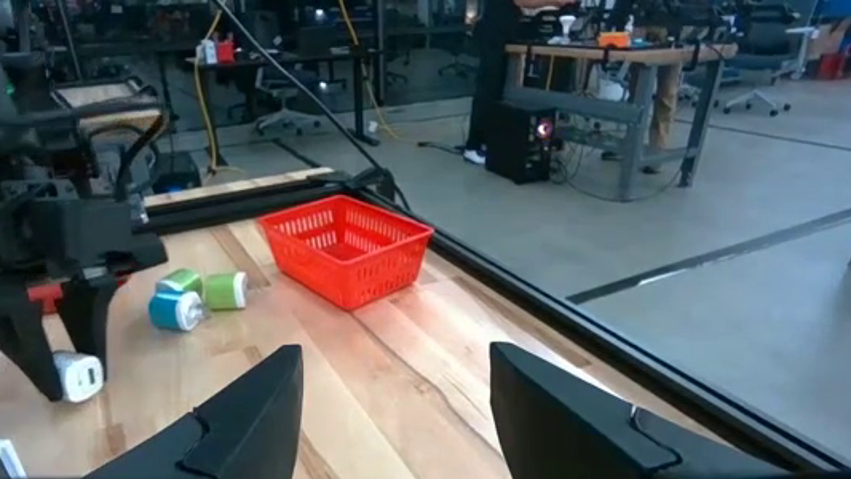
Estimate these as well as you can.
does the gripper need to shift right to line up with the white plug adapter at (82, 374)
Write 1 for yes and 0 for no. 0
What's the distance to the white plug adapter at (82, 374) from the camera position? 362 millimeters.
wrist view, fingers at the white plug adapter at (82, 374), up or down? Down.
